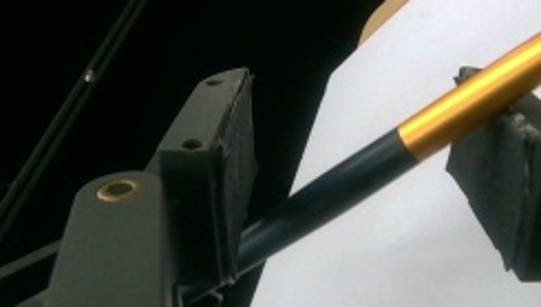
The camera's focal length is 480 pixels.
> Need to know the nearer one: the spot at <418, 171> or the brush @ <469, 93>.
The brush @ <469, 93>, I think.
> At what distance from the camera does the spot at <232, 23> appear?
Looks like 1335 mm.
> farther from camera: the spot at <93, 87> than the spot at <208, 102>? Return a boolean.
true
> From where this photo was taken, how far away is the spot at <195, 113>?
The spot at <195, 113> sits about 90 mm away.
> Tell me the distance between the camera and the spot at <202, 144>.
About 79 mm.
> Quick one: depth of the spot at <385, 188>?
About 333 mm.
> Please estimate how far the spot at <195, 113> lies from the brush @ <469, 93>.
It comes to 50 mm.
